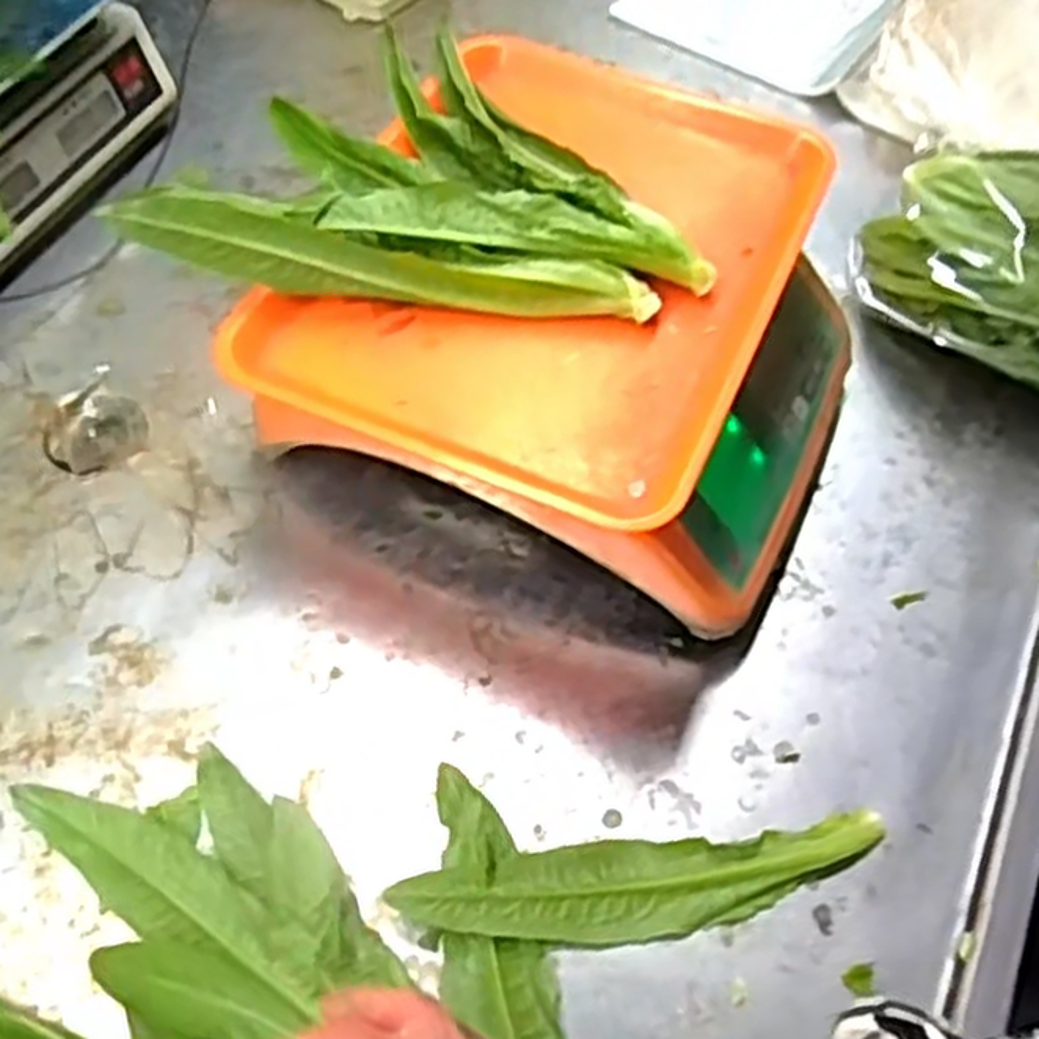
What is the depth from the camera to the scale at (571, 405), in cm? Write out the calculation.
Opposite edges: (221, 321), (778, 564)
Physical size across the view ≈ 33.4 cm
Size in pixels = √((778 - 221)² + (564 - 321)²) = 608 px
Focal length ≈ 1090 px
Depth = focal length · physical size / size in pixels = 1090 · 33.4 / 608 = 59.9 cm
